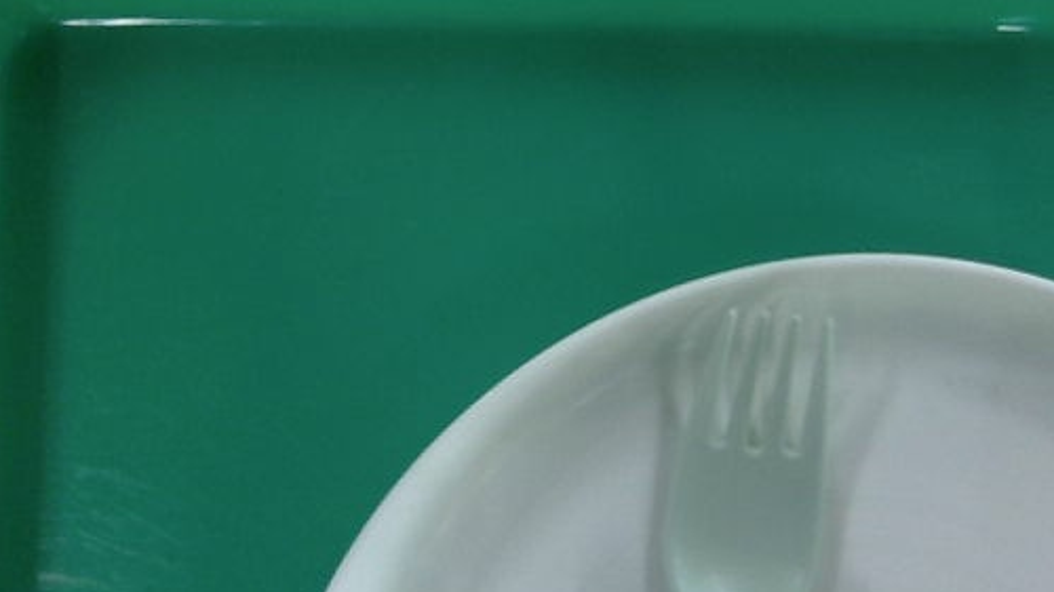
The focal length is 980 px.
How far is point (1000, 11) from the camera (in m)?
0.17
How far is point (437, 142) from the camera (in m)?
0.18
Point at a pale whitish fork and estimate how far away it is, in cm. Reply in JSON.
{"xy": [745, 485], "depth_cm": 16.6}
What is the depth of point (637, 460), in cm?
16.6
